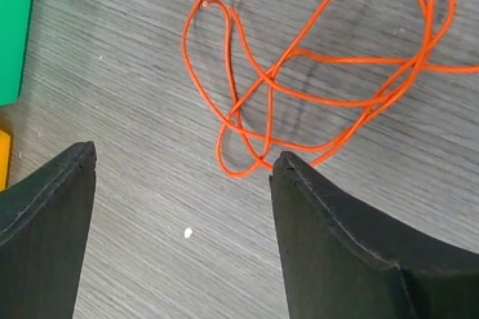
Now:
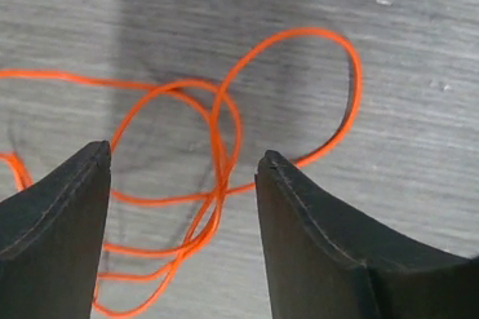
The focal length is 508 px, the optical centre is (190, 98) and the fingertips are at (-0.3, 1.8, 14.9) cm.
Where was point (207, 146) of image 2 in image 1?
[411, 33]
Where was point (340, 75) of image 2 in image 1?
out of view
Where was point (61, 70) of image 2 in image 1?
out of view
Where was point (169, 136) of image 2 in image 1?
[376, 17]
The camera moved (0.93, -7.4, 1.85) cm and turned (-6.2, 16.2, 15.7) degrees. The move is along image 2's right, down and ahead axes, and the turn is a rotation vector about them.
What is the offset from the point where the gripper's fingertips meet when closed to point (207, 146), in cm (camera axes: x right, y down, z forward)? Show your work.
In image 1: (411, 33)
Lens distortion: small
With the camera's turn undone = (411, 33) rotated by (6.2, -16.2, -15.7) degrees = (229, -53)
Shift in y = -53 - 146 = -199 px
Pixels from centre = -53 - 98 = -151 px
Depth = (focal length * move down - pixels from centre * move ahead) / shift = (508 * (-7.4) - (-151) * 1.85) / (-199) = (-3759.2 - (-279.35)) / (-199) = -3479.85 / (-199) = 17.5 cm
Right of the camera = (x - centre x) * depth / focal length = (207 - 190) * 17.5 / 508 = 0.6 cm
Down from the camera = (y - centre y) * depth / focal length = (146 - 98) * 17.5 / 508 = 1.7 cm
From the fingertips = (right, down, depth) - fingertips = (0.6, 1.7, 17.5) - (-0.3, 1.8, 14.9) = (0.9, -0.1, 2.6) cm
Between the fingers? no
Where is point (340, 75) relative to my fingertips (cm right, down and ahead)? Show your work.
In image 1: out of view, so can't triangulate
Depth by eye: about 15.8 cm
Right of the camera = (x - centre x) * depth / focal length = (340 - 190) * 15.8 / 508 = 4.7 cm
Down from the camera = (y - centre y) * depth / focal length = (75 - 98) * 15.8 / 508 = -0.7 cm
From the fingertips = (right, down, depth) - fingertips = (4.7, -0.7, 15.8) - (-0.3, 1.8, 14.9) = (5.0, -2.5, 0.9) cm
Between the fingers? no
